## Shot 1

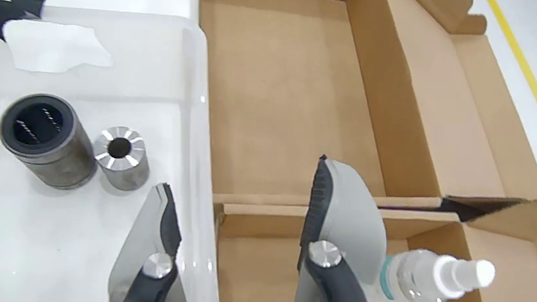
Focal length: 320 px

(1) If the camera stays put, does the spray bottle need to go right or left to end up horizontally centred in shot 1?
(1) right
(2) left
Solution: 2
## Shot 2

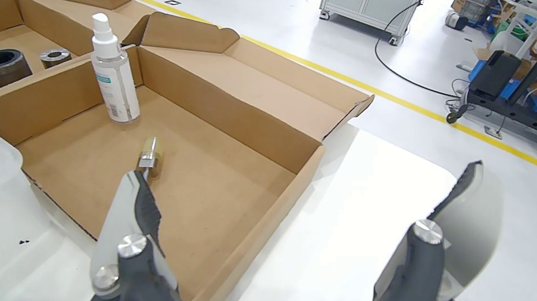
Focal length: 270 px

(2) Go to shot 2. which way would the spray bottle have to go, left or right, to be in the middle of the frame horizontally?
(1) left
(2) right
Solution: 2
